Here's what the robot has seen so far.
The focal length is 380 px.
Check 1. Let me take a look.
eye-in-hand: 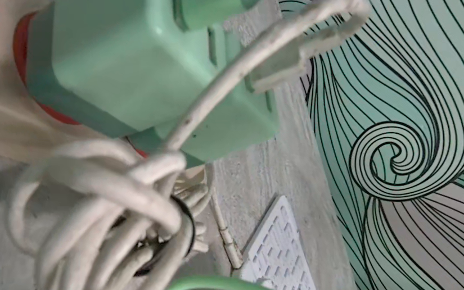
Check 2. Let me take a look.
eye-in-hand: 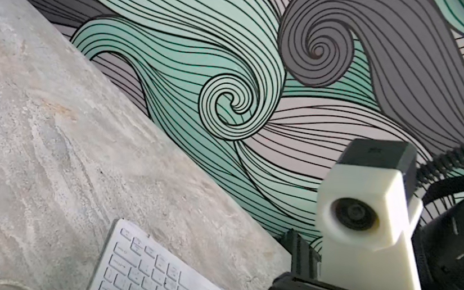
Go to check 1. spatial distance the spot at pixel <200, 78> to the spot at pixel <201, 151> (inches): 2.0
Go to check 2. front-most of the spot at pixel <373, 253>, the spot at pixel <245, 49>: spot at pixel <373, 253>
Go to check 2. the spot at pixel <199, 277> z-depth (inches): 17.1
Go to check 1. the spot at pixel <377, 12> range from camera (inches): 24.5
